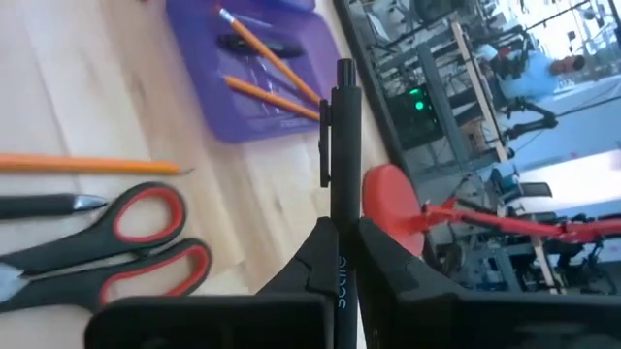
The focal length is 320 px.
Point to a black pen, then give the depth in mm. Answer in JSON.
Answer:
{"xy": [342, 126], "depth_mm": 100}

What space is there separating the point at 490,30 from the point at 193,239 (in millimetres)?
3569

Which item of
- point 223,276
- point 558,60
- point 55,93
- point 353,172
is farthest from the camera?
point 558,60

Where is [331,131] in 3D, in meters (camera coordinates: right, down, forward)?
(0.006, -0.015, 0.103)

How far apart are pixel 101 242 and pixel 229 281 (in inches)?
3.59

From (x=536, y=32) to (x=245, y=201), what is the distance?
373.7cm

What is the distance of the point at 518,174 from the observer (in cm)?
346.3

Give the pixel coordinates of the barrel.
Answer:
(342,254)

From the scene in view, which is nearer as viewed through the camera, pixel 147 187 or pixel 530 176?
pixel 147 187

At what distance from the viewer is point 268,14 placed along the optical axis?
33.5cm

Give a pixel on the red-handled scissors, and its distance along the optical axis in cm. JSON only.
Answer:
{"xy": [117, 241], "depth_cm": 16.7}

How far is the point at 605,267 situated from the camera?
2.902 meters

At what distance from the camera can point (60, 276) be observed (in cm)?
14.6

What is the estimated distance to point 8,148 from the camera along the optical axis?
0.495ft

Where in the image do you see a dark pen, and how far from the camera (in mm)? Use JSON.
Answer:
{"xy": [240, 44], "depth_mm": 298}

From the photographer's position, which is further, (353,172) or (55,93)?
(55,93)

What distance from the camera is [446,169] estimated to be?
3185 mm

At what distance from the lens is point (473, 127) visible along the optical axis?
2.944 m

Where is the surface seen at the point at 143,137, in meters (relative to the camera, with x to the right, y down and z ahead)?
(-0.111, -0.026, 0.205)

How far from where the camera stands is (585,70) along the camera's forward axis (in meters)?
2.912

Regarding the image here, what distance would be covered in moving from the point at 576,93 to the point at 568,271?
5.614ft
